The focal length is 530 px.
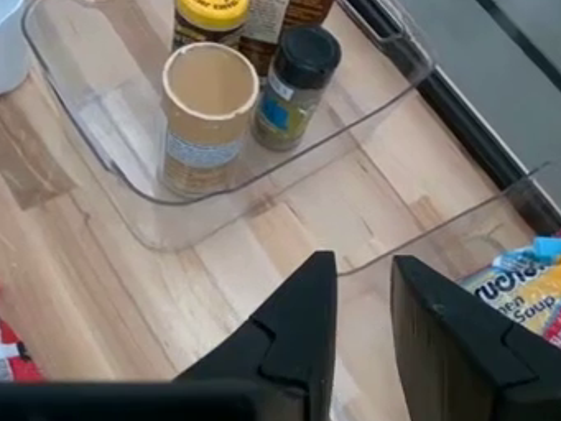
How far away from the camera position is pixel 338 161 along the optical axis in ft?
1.51

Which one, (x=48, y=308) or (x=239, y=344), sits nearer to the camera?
(x=239, y=344)

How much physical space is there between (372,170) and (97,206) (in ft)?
0.74

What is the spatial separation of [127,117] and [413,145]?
25.2 cm

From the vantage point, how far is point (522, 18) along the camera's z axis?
2044 mm

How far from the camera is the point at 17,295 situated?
1.175ft

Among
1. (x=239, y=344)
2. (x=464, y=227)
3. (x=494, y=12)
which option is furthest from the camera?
(x=494, y=12)

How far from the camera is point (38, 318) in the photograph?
0.36 m

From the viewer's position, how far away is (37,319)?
35.5cm

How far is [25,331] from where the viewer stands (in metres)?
0.35

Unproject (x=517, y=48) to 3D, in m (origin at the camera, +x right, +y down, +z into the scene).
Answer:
(0.914, -0.624, 1.964)

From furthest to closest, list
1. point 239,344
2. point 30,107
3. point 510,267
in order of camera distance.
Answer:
point 30,107 → point 510,267 → point 239,344

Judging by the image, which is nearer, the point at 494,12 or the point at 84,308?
the point at 84,308

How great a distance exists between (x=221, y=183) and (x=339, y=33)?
0.739 ft

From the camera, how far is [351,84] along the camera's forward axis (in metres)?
0.50

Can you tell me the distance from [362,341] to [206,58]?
0.23 meters

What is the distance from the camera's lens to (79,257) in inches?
14.85

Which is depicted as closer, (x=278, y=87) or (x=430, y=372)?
(x=430, y=372)

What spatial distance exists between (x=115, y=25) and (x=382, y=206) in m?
0.28

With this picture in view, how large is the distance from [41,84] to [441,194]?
1.134 ft

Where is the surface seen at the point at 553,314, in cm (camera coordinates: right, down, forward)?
(17.6, 6.7, 33.5)

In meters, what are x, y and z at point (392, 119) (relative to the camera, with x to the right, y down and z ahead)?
(0.106, -0.086, 0.495)

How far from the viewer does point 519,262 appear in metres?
0.36
